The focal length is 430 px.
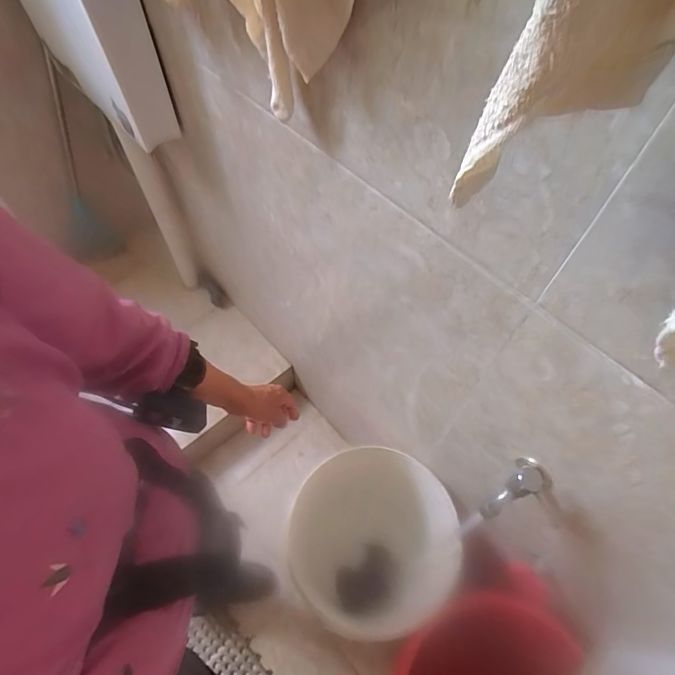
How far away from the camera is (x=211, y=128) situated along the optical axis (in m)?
0.672

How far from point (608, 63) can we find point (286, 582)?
3.517ft

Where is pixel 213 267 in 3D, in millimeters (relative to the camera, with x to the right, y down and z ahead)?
(-341, -194, 1183)

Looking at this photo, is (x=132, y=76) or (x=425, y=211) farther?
(x=132, y=76)

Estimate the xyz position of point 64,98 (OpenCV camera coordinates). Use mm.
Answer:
(-623, -545, 981)

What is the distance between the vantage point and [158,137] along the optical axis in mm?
753

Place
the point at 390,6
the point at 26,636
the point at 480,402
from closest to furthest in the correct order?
the point at 26,636, the point at 390,6, the point at 480,402

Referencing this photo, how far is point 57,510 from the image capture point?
0.703 feet

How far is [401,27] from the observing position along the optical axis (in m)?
0.322

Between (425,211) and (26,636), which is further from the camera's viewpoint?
(425,211)

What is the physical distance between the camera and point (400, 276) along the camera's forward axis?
520 mm

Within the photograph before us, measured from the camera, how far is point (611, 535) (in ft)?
1.606

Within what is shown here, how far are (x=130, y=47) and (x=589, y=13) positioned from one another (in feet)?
2.245

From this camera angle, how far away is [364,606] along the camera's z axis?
0.926 meters

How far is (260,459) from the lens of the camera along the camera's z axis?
1.180 meters

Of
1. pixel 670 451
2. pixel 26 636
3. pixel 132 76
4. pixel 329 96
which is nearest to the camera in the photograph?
pixel 26 636

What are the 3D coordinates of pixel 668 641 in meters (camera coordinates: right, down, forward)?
(0.413, 0.379, 0.534)

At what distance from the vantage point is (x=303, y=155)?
524 mm

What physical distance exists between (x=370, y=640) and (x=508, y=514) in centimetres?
46.5

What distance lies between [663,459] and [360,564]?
2.530ft

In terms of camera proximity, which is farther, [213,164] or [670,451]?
[213,164]

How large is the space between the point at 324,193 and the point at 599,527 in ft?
1.690

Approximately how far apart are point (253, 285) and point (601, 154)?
0.827m
